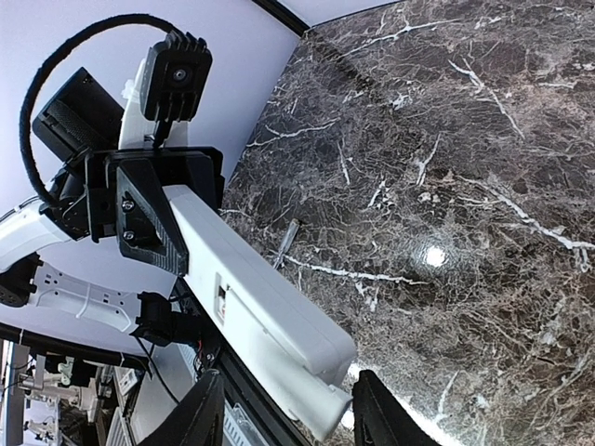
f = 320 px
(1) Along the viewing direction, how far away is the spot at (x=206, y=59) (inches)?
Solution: I'd say 6.4 in.
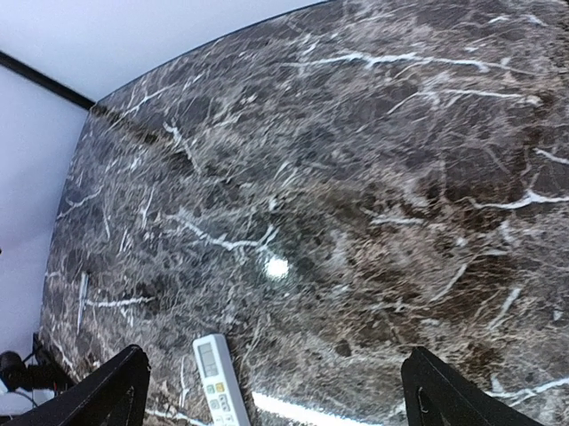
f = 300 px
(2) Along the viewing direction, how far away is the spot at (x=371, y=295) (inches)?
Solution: I'd say 10.1 in.
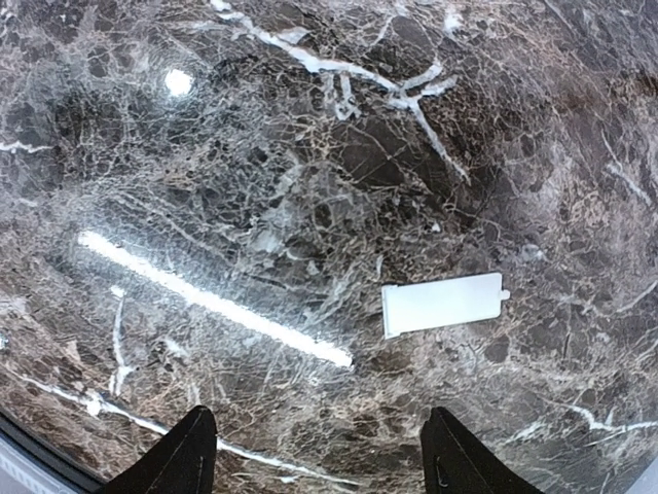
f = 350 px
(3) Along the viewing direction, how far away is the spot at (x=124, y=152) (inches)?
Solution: I'd say 6.0 in.
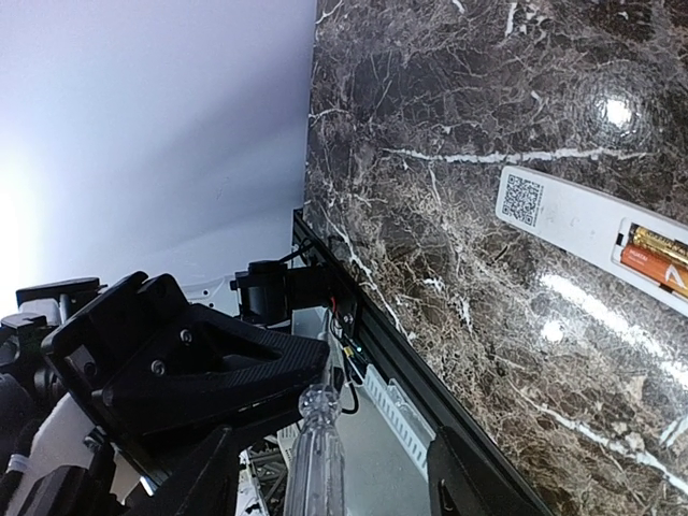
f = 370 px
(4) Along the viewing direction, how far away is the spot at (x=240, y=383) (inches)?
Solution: I'd say 4.4 in.
